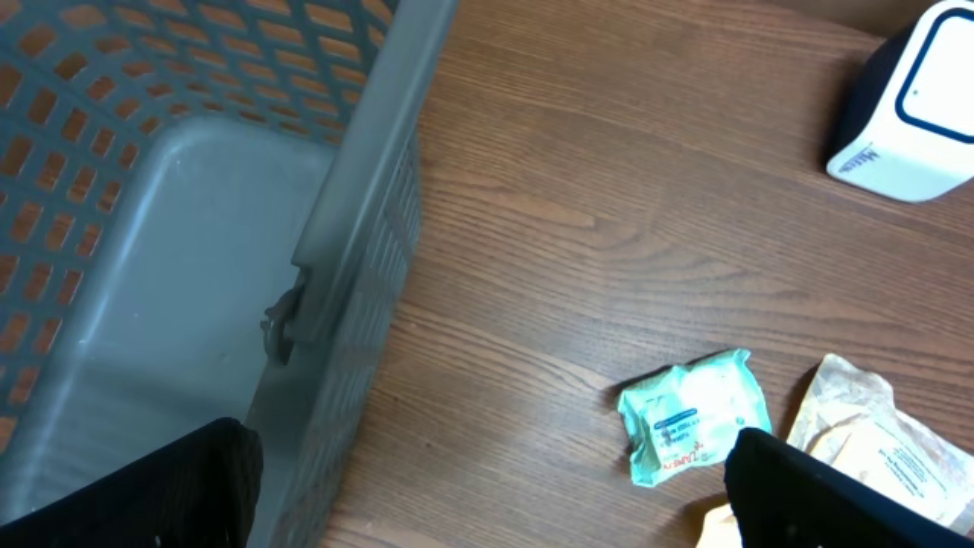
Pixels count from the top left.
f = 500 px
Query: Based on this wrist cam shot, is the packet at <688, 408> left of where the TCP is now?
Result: no
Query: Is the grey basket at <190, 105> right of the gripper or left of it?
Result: left
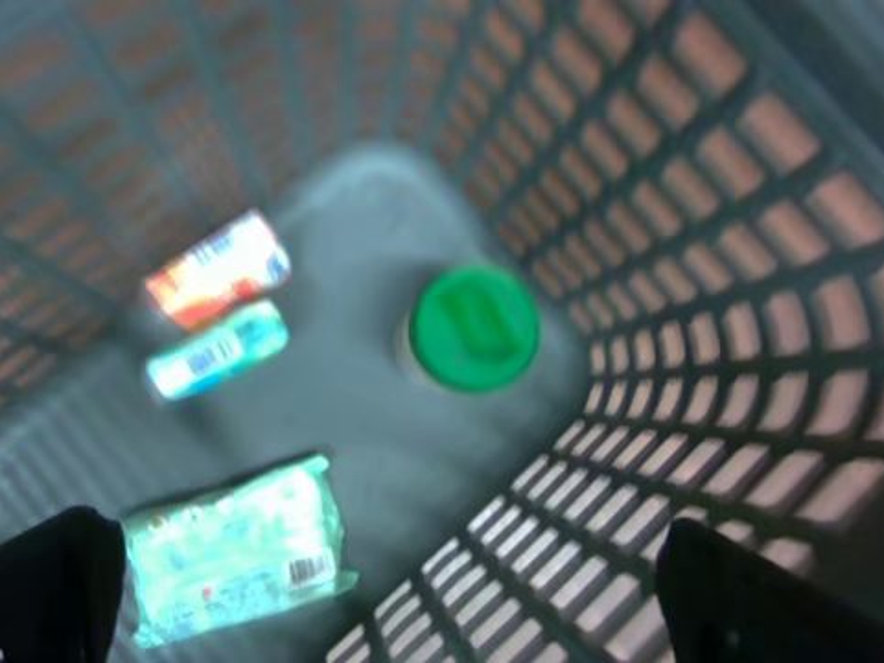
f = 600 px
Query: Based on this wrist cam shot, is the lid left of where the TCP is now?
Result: no
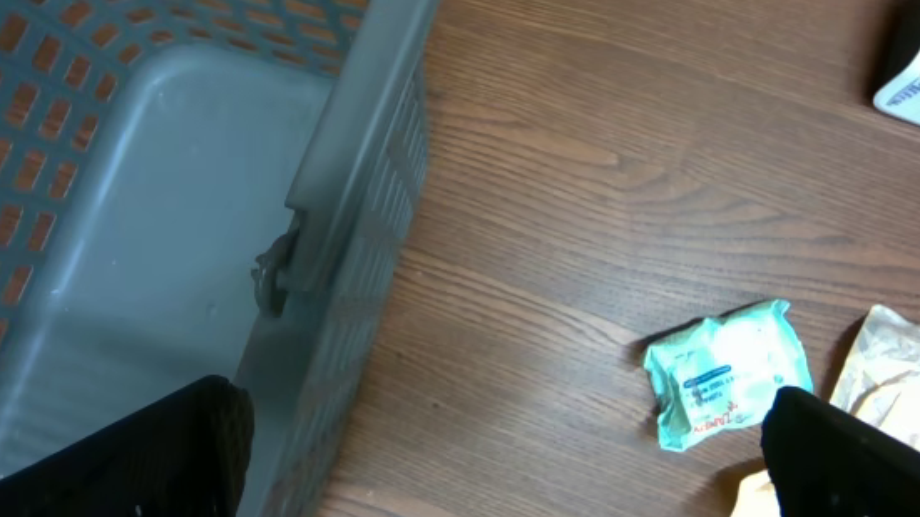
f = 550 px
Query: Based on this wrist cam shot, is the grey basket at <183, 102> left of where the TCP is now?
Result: yes
